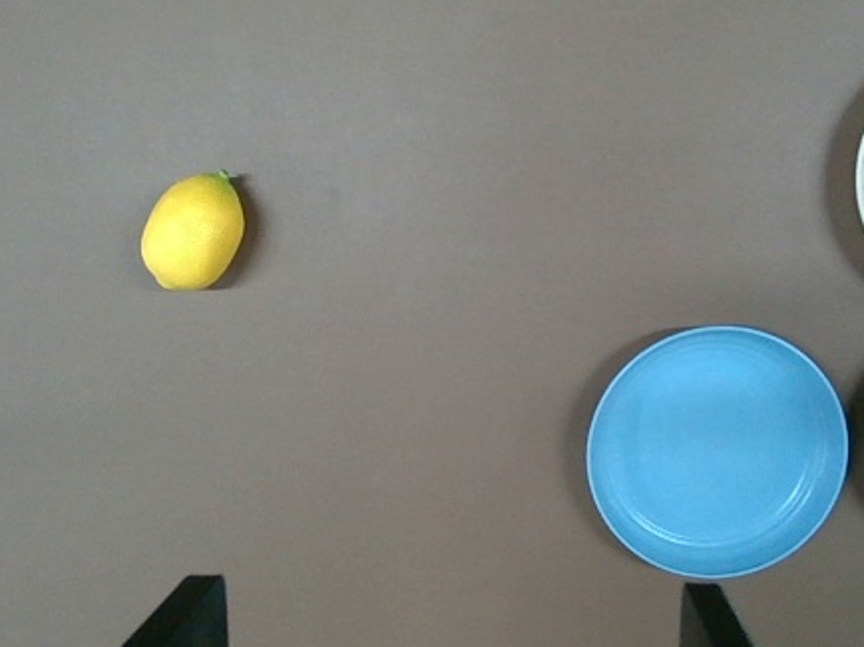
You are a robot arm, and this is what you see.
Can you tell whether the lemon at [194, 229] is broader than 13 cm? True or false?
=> False
